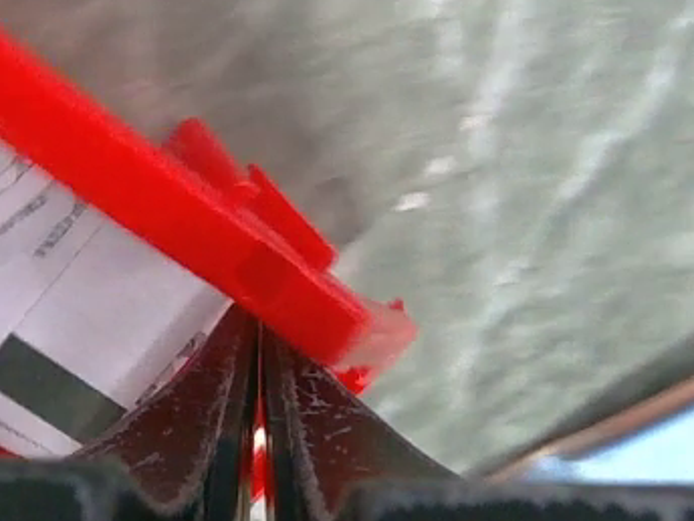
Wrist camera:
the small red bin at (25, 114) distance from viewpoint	9.7cm
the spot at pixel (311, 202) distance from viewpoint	18.6cm
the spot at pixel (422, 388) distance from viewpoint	21.4cm
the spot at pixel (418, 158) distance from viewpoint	19.0cm
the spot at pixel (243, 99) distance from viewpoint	17.2cm
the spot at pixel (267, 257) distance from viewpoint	11.3cm
